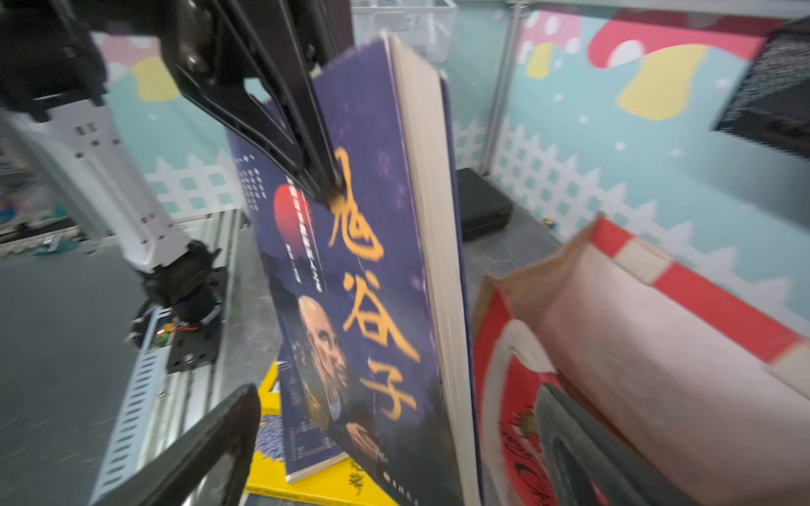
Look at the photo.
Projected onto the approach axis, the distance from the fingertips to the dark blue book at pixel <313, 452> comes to 12.2 centimetres.
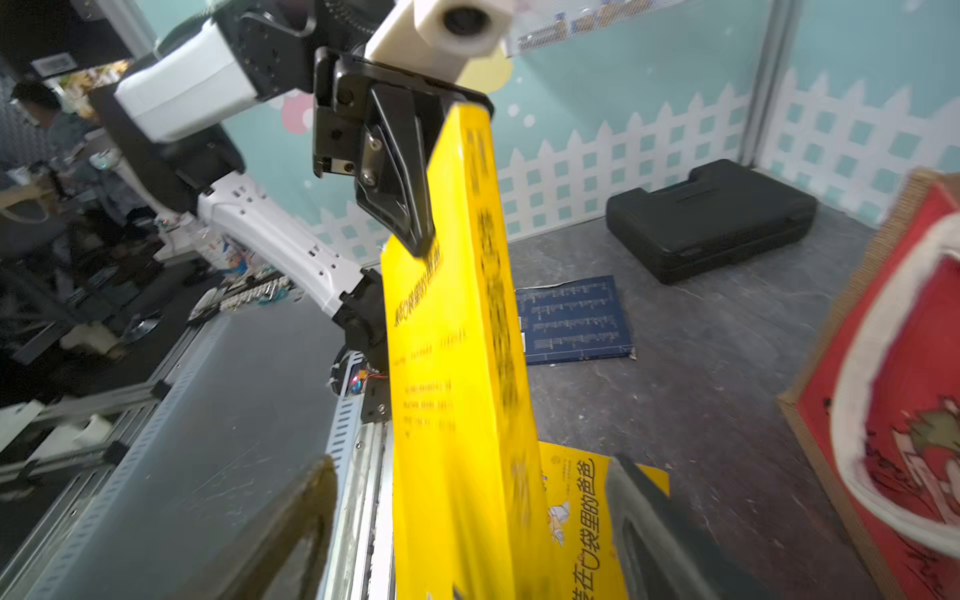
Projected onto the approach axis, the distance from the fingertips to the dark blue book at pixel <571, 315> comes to 37.9 centimetres.
